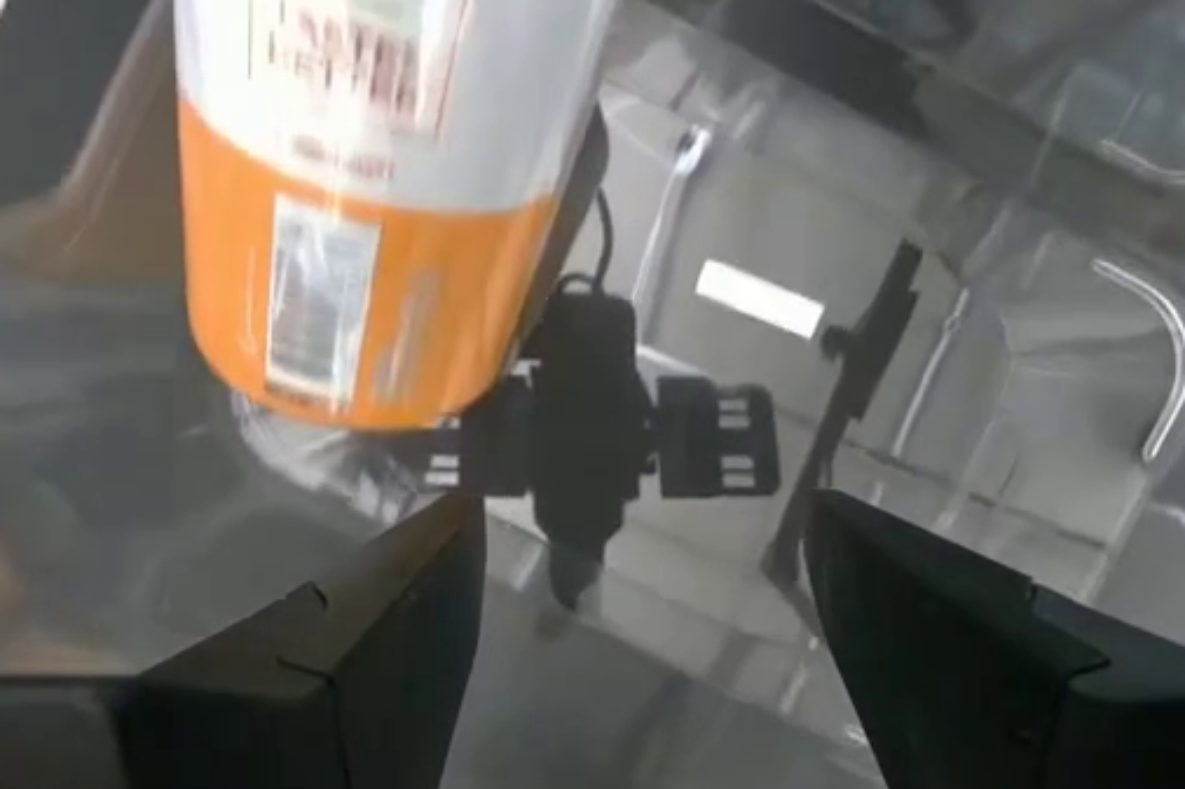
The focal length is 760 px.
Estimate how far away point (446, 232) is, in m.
0.116
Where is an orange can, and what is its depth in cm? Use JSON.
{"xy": [389, 78], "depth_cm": 9.7}
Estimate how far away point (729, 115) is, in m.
0.196
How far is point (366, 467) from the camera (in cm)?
19.9
